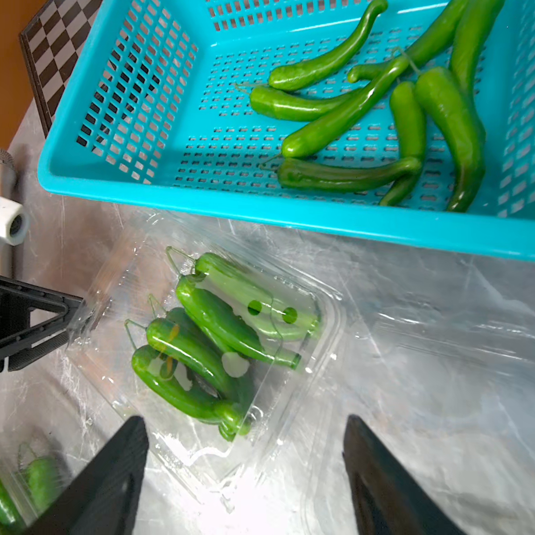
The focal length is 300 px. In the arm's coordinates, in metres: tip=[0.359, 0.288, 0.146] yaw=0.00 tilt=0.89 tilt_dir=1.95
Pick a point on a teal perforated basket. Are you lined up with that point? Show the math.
Teal perforated basket: pixel (241, 208)
Spot straight below the gripper: (323, 402)
Error right in the picture ≈ -0.014 m
Error up in the picture ≈ 0.090 m
Picture right, in the arm's axes = (cos(yaw), sin(yaw)) = (cos(0.00), sin(0.00)) = (1.000, 0.000)
Picture up, in the arm's axes = (-sin(yaw), cos(yaw)) = (0.000, 1.000)
Move = error right * picture right + error up * picture up = -0.014 * (1.000, 0.000) + 0.090 * (0.000, 1.000) = (-0.014, 0.090) m
Target = tip + move = (0.359, 0.288) + (-0.014, 0.090) = (0.345, 0.378) m
Length of the move = sqrt((-0.014)^2 + 0.090^2) = 0.091 m
Lined up (within 0.02 m)? 0.091 >= 0.02, so no
